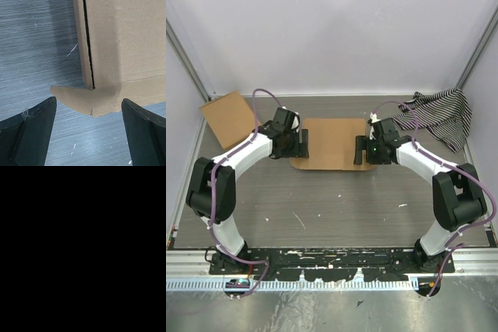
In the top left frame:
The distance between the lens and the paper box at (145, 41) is fifteen centimetres.
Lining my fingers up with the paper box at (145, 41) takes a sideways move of six centimetres right.
